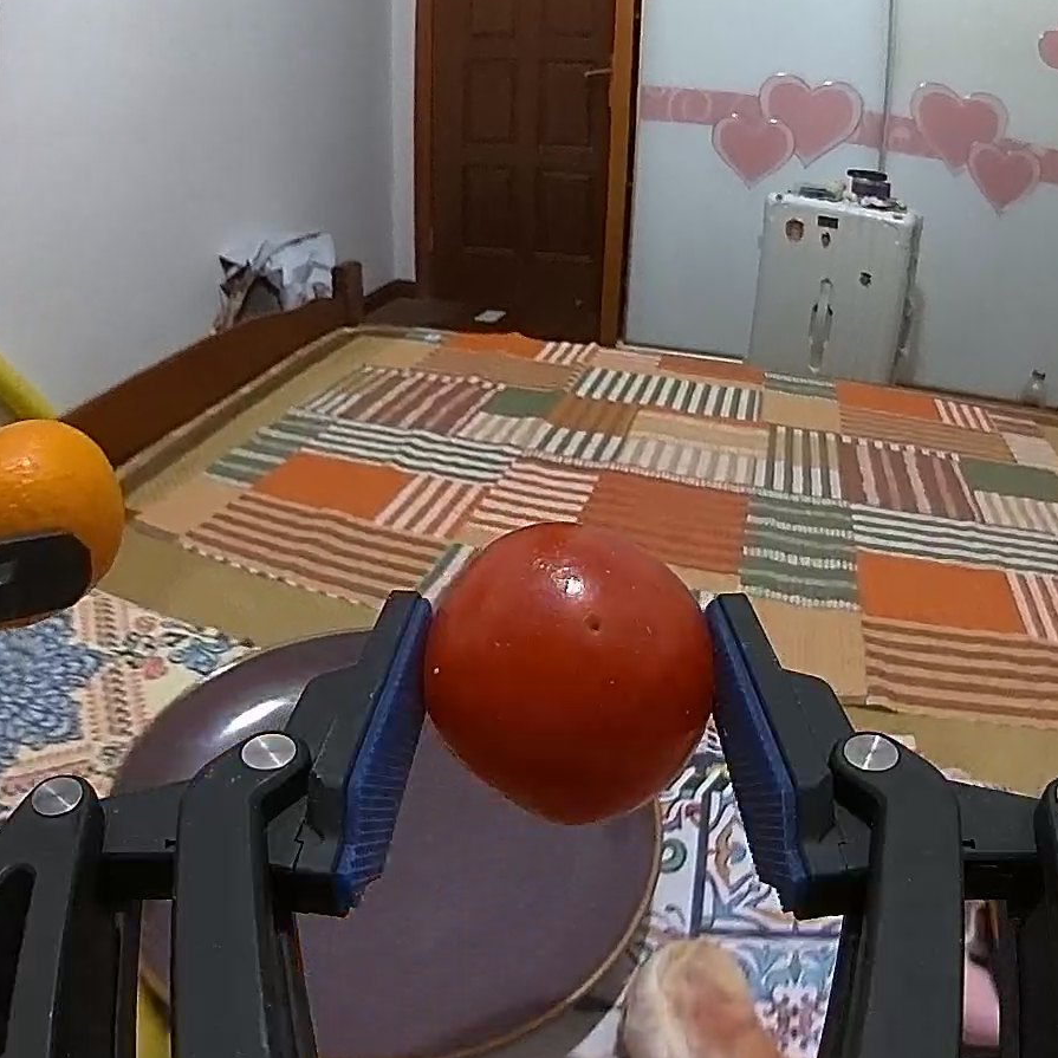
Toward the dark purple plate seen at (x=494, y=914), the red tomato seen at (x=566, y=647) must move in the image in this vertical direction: down.
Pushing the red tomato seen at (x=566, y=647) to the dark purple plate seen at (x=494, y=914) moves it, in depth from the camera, farther
